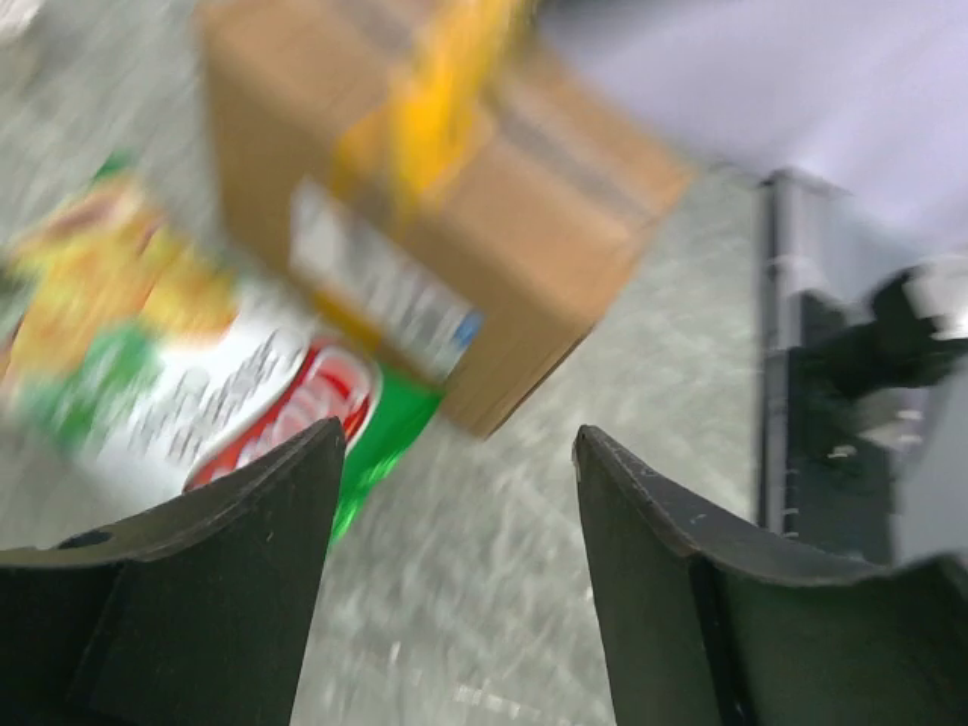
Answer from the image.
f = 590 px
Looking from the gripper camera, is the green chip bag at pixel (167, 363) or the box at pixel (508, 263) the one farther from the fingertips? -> green chip bag
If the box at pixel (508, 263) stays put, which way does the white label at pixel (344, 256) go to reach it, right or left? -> right
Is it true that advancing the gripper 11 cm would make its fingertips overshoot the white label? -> nope
